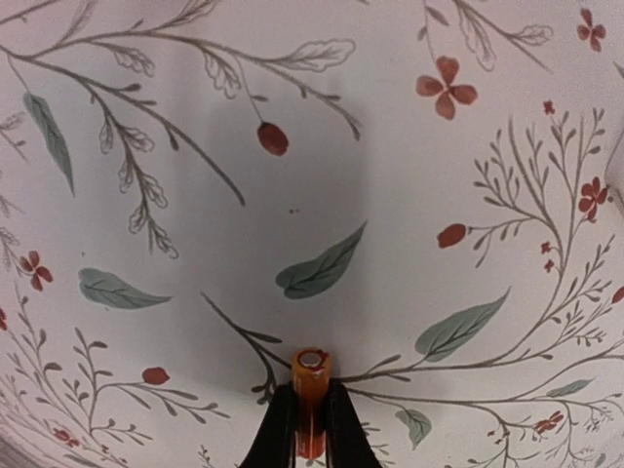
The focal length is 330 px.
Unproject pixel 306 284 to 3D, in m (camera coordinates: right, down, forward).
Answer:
(-0.001, 0.014, 0.083)

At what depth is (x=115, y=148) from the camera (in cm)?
7.3

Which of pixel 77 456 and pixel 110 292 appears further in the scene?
pixel 77 456

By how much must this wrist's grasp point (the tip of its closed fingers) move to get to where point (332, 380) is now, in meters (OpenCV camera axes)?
(0.007, -0.007, 0.000)

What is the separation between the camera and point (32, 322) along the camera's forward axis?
92 mm

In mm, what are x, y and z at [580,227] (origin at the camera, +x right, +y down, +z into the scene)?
(81, 0, 77)

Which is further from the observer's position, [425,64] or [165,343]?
[165,343]

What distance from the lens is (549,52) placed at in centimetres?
6.2

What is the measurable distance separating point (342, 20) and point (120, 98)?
0.06m

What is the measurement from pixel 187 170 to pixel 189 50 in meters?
0.03

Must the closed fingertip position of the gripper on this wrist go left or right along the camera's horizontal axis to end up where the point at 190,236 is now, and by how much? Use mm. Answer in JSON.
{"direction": "left", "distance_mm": 30}

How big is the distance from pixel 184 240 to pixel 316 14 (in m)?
0.06

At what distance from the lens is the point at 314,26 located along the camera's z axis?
6.4 centimetres

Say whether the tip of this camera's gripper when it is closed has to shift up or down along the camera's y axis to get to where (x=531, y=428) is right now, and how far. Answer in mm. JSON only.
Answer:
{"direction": "down", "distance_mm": 35}

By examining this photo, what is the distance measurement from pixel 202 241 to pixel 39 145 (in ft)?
0.19

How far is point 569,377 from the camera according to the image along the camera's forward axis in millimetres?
96

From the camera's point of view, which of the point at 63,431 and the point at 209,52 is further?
the point at 63,431

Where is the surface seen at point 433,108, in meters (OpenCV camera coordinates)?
(0.028, -0.027, 0.069)

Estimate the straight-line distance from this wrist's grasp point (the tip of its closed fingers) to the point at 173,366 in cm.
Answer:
4.4

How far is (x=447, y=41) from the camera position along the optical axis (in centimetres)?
6.4

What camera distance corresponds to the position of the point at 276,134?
7.2 centimetres

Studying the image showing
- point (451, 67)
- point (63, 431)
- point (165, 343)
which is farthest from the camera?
point (63, 431)

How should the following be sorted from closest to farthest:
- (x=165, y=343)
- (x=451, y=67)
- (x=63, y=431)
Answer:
(x=451, y=67) → (x=165, y=343) → (x=63, y=431)

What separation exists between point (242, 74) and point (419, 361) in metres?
0.09

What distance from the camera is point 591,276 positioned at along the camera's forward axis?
8.2 centimetres

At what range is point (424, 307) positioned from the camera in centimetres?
8.5

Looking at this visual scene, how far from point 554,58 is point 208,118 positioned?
3.54 inches
